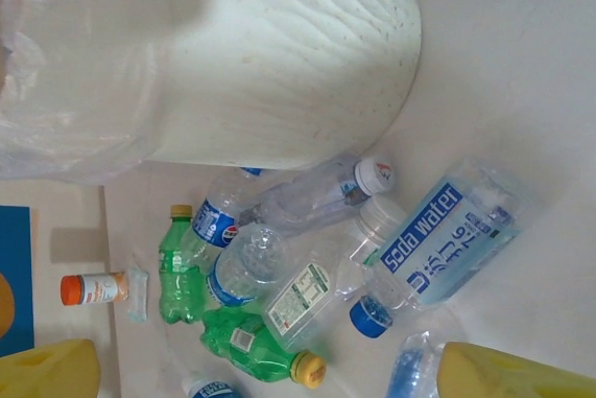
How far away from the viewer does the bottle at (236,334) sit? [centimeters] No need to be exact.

43 cm

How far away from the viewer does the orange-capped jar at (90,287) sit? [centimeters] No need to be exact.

70 cm

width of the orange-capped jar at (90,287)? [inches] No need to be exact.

2 in

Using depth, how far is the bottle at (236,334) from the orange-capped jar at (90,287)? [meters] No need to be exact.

0.38 m

